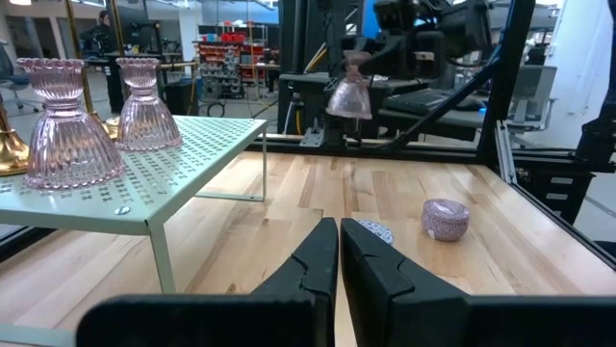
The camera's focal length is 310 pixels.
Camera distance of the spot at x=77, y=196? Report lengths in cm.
22.3
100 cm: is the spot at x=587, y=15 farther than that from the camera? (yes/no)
Yes.
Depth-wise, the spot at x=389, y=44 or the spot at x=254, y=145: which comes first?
spot at x=389, y=44
